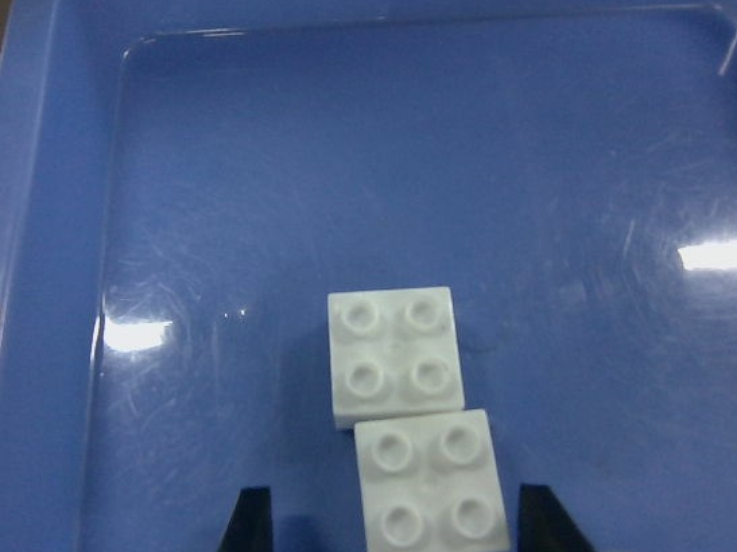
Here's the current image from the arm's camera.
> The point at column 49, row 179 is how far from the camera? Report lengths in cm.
17.1 centimeters
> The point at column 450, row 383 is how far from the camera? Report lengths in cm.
15.6 centimeters
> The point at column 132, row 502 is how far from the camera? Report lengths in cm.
16.0 centimeters
